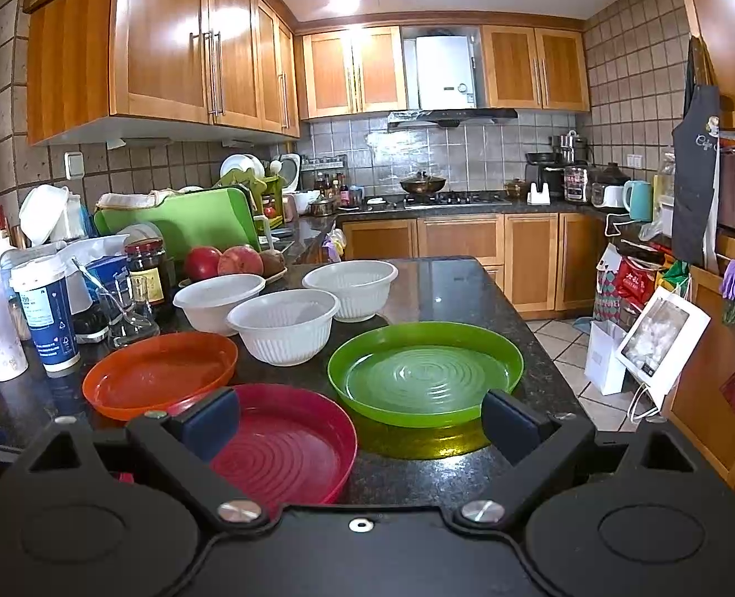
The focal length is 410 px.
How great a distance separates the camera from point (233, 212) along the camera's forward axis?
831 millimetres

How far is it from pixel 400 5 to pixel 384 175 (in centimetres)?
136.1

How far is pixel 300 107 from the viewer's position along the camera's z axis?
2.754 m

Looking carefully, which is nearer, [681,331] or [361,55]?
[681,331]

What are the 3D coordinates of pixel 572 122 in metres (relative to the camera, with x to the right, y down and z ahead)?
(1.695, -1.446, 2.901)

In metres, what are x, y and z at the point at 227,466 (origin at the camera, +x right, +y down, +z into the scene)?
(-0.106, 0.128, 0.285)

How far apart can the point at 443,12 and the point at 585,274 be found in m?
2.163

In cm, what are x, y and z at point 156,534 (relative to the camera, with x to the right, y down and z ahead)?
(-3.0, 3.4, 4.7)

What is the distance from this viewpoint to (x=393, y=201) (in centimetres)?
299.5

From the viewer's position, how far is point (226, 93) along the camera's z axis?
1.497 meters

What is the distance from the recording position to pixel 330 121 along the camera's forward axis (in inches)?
119.51

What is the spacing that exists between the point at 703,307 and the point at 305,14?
2.881 m

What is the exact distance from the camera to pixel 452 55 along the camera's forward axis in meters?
2.573

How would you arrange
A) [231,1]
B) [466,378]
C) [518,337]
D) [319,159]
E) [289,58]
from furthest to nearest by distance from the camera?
[319,159], [289,58], [231,1], [518,337], [466,378]

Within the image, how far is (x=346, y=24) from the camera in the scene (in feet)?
8.181

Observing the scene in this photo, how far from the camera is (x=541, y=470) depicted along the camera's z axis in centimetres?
6.7

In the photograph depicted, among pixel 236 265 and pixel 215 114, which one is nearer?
pixel 236 265

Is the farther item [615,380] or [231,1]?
[615,380]

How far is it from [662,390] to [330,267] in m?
1.414

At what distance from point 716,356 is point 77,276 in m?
1.854

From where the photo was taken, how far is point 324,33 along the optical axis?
100.50 inches

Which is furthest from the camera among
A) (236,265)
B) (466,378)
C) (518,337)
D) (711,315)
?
(711,315)

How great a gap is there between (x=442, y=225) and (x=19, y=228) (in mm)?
2447
